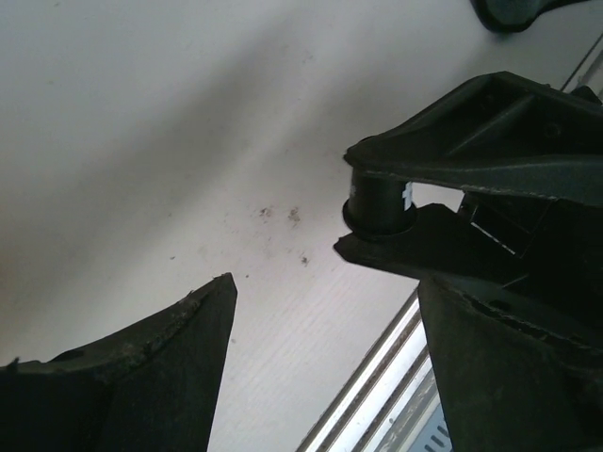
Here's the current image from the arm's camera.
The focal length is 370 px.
Operator: the surface at (322, 384) or the surface at (42, 298) nearer to camera
Robot: Of the surface at (42, 298) and the surface at (322, 384), the one nearer the lens is the surface at (42, 298).
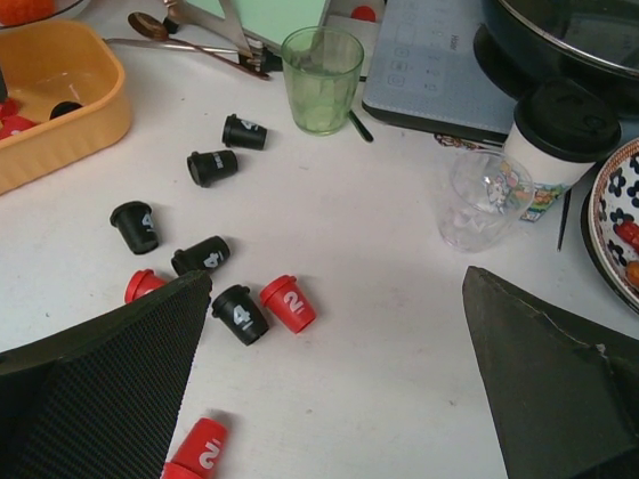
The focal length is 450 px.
Operator: the surface at (204, 57) or the surface at (535, 430) nearer to camera
Robot: Of the surface at (535, 430) and the surface at (204, 57), the one nearer the lens is the surface at (535, 430).
